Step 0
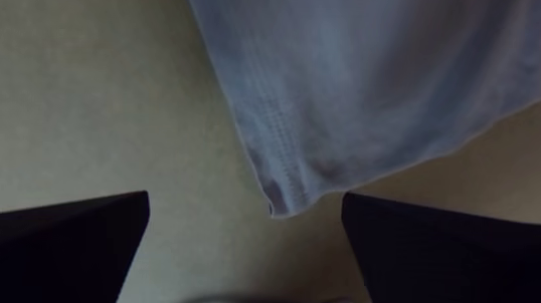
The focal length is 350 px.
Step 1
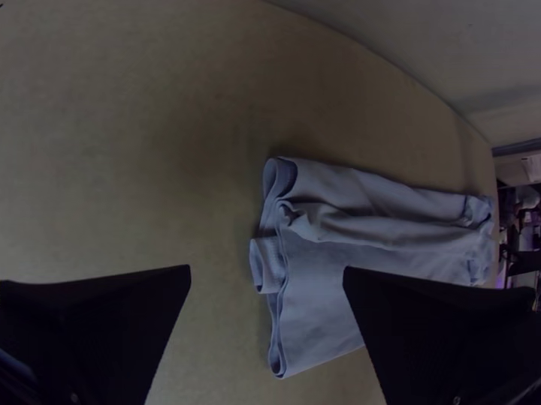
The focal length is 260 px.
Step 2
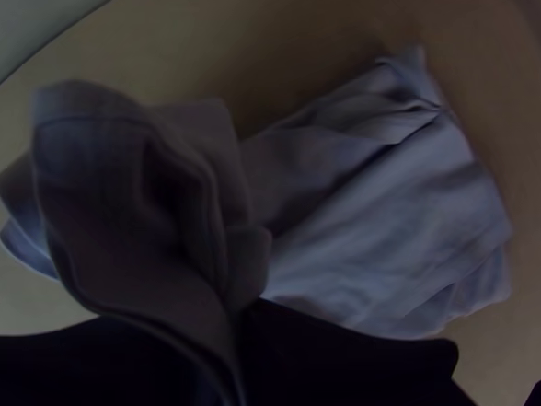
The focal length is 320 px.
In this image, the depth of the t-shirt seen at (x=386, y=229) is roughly 216mm.
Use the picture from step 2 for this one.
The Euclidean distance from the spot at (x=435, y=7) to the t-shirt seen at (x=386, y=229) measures 239mm.
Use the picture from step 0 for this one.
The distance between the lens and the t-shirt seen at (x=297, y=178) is 155mm.
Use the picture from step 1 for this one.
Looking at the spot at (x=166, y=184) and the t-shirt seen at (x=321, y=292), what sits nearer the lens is the spot at (x=166, y=184).
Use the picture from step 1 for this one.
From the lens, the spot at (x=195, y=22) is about 188mm away.
